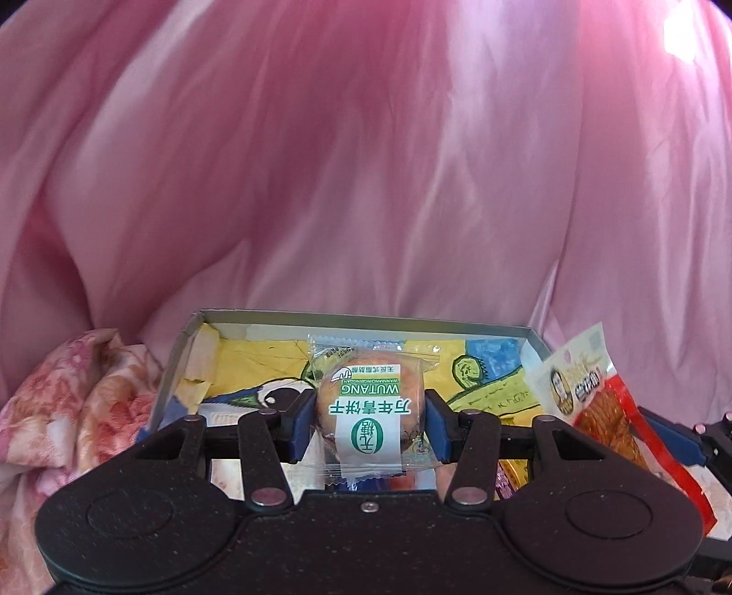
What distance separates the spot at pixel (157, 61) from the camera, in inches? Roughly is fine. It's 6in away.
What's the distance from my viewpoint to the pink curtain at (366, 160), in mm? That's 340mm.
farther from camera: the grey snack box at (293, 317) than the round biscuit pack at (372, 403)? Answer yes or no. Yes.
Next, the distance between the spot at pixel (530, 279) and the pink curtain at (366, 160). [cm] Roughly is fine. Looks like 21cm.
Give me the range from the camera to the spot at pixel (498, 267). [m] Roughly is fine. It's roughly 0.32m from the lens.
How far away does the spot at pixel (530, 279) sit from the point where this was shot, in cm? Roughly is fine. 33cm from the camera.
